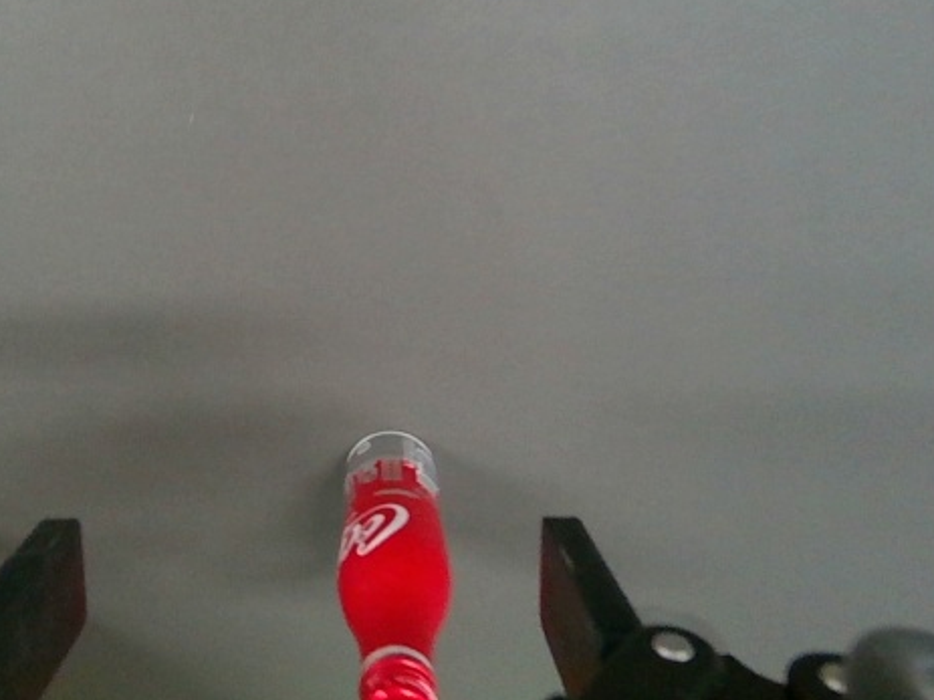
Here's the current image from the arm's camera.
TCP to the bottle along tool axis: 0.15 m.
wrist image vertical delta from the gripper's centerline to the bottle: Down by 0.10 m.
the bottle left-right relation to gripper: Right.
